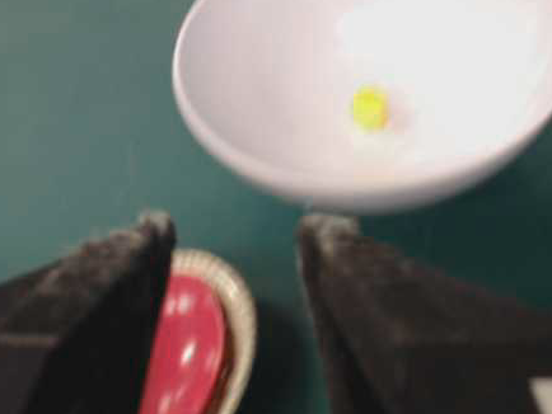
Looking at this photo, what's the depth of the surface at <476, 92>?
Answer: 356 millimetres.
Find the depth of the surface at <464, 184>.
Answer: 283 millimetres.
Tell me the distance between the surface at <410, 120> and the bowl at <266, 108>.
Answer: 63 millimetres.
how far away is the yellow hexagonal prism block at <370, 108> from the surface at <216, 332>
Answer: 120 millimetres.
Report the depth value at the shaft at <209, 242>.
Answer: Not in this picture.
